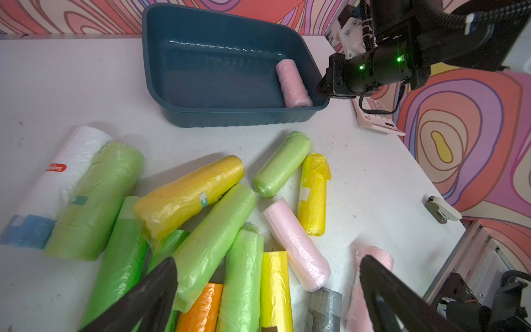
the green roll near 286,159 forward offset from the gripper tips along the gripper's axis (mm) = 244
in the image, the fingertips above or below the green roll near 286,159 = below
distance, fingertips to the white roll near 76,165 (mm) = 282
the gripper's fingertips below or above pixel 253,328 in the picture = above
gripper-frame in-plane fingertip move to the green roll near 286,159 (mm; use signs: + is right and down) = [+37, +60]
